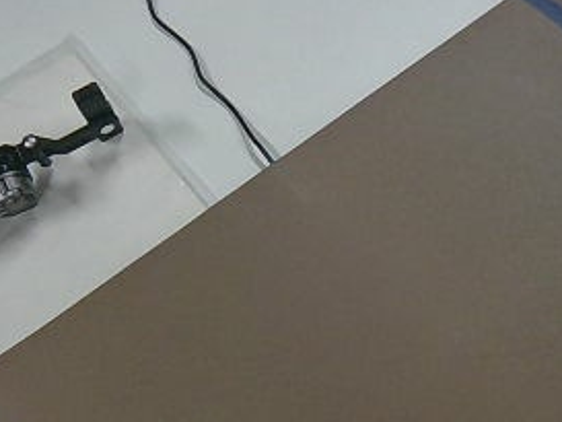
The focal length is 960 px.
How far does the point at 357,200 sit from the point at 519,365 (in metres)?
0.133

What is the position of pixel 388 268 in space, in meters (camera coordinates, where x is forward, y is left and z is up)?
(0.503, -0.057, -0.030)

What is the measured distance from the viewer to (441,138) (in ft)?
1.784

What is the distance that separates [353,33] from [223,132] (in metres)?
0.128

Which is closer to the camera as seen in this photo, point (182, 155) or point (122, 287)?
point (122, 287)

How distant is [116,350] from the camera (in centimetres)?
51.1

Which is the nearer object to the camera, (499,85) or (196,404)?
(196,404)

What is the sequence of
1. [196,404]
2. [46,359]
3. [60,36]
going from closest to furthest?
1. [196,404]
2. [46,359]
3. [60,36]

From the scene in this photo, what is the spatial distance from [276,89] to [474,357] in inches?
13.06

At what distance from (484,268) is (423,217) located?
0.154 feet

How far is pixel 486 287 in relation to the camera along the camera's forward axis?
0.484 metres

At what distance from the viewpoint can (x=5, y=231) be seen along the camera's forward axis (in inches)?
28.11

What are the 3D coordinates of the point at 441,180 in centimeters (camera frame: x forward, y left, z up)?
(52.8, -8.8, 1.7)

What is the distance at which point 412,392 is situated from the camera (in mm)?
461

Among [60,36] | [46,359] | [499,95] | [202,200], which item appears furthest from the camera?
[60,36]

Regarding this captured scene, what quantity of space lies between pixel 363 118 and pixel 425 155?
0.047m

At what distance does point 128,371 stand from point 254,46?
1.128ft

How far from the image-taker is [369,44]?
0.742 metres

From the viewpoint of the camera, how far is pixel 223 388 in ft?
1.589

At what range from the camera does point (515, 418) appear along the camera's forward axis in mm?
441

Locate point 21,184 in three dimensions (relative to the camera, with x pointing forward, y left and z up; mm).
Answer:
(691, 183, 18)

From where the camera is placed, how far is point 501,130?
538 millimetres
